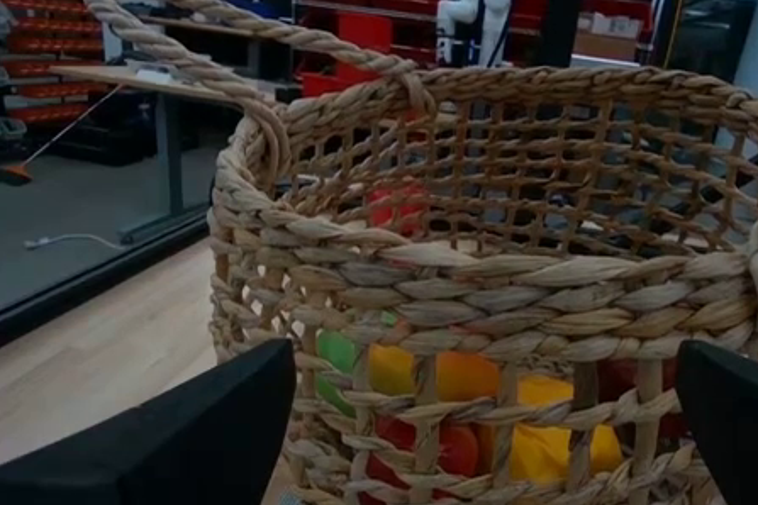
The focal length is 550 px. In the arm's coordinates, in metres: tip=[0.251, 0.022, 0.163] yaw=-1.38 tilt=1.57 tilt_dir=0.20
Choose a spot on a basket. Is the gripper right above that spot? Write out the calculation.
Basket: at (543, 302)
Going straight down, the gripper lands: below the picture
Offset right in the picture: about 0.015 m
Offset up in the picture: about 0.036 m
Picture right, in the arm's axes = (cos(yaw), sin(yaw)) = (cos(-1.38), sin(-1.38)) = (0.190, -0.982)
Picture up, in the arm's axes = (-sin(yaw), cos(yaw)) = (0.982, 0.190)
Move = offset right * picture right + offset up * picture up = 0.015 * (0.190, -0.982) + 0.036 * (0.982, 0.190) = (0.038, -0.008) m
New position = tip + move = (0.251, 0.022) + (0.038, -0.008) = (0.289, 0.014) m
Length of the move = sqrt(0.038^2 + (-0.008)^2) = 0.039 m
Lined up (within 0.02 m)? 0.039 >= 0.02, so no
